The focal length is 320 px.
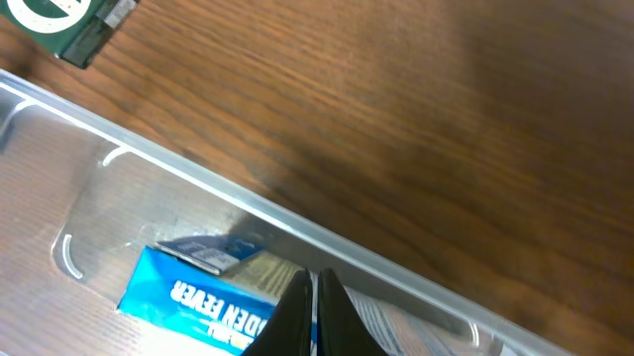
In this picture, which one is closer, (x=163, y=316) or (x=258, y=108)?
(x=163, y=316)

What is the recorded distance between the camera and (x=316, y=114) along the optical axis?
21.7 cm

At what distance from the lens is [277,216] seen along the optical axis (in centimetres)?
21.5

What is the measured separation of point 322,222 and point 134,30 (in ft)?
0.62

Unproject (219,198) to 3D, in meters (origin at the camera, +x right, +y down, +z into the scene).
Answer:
(-0.064, 0.015, 0.218)

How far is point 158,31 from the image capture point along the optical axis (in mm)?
226

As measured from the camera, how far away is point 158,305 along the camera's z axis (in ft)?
0.33

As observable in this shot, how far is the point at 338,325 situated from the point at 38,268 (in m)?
0.25

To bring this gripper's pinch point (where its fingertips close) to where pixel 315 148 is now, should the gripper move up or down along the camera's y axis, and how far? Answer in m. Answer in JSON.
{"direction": "up", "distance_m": 0.054}

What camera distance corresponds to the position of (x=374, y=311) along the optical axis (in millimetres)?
207

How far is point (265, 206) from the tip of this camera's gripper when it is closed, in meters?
0.13

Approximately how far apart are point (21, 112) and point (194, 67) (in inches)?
5.11

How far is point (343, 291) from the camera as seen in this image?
0.08 m

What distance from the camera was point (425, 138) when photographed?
0.700ft

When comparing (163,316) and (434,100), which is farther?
(434,100)

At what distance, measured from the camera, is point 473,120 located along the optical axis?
0.21 meters

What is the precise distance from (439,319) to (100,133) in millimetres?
263

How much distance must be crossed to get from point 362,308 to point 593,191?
16.9 cm

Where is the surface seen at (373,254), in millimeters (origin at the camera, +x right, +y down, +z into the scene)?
(39, 51, 211)

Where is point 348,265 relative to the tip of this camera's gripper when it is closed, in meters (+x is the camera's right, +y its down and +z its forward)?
(0.023, 0.024, 0.117)

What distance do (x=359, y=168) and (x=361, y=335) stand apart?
15.8 centimetres

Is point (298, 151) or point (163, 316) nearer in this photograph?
point (163, 316)

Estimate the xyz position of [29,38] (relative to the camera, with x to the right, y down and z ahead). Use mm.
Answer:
(-205, -100, 230)

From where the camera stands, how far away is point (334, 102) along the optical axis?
21.7cm

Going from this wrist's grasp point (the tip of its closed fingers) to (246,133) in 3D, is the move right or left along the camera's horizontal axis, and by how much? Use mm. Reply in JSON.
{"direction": "left", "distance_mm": 46}
